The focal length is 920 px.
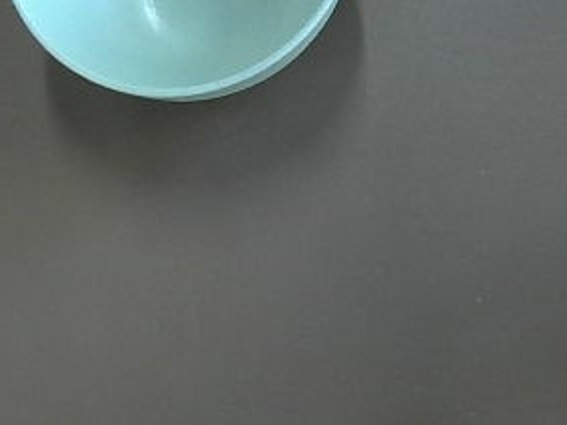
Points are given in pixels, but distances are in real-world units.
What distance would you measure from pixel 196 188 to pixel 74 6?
87 mm

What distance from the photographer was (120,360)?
382mm

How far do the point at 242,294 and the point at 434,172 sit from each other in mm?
92

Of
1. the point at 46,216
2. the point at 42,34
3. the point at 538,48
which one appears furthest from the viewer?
the point at 46,216

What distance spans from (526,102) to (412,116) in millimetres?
46

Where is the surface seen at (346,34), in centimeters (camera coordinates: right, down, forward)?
(2.6, -7.4, 38.6)

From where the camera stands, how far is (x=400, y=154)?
37.5 centimetres

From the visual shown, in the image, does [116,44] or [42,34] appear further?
[116,44]

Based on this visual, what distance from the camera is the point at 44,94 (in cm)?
40.5

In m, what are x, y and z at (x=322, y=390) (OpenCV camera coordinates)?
(0.016, 0.071, 0.366)

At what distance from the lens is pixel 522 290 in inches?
14.11

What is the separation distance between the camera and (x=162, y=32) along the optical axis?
0.39 metres

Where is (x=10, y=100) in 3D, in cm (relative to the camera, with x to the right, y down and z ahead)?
(-11.7, -4.8, 40.7)

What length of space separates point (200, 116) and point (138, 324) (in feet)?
0.30

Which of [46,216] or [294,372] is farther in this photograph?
[46,216]

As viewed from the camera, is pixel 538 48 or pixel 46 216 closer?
pixel 538 48

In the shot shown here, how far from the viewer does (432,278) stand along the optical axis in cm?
36.5

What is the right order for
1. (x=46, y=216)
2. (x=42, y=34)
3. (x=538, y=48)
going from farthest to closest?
1. (x=46, y=216)
2. (x=538, y=48)
3. (x=42, y=34)

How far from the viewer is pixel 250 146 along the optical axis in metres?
0.39

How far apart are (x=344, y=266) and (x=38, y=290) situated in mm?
129

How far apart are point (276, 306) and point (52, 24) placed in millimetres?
139

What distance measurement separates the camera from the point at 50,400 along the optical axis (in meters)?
0.39

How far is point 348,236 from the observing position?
0.37 m
